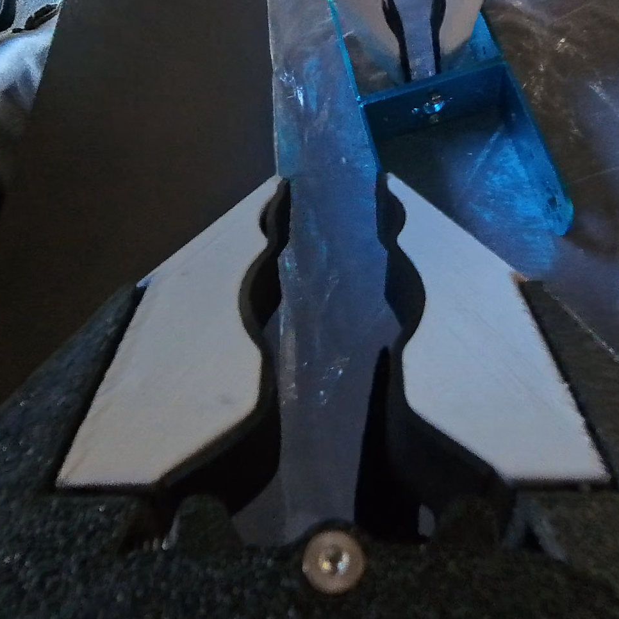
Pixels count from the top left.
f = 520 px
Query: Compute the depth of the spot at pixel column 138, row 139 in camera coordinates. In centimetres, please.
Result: Roughly 23.2 centimetres.
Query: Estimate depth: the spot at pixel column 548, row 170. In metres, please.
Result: That's 0.162 metres.
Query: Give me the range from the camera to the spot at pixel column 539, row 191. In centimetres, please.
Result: About 17.5 centimetres from the camera.
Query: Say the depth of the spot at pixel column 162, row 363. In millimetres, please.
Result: Roughly 82 millimetres from the viewpoint.
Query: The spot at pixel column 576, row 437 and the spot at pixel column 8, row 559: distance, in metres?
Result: Looks like 0.068 metres.
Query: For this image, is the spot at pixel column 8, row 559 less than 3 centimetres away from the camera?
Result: no
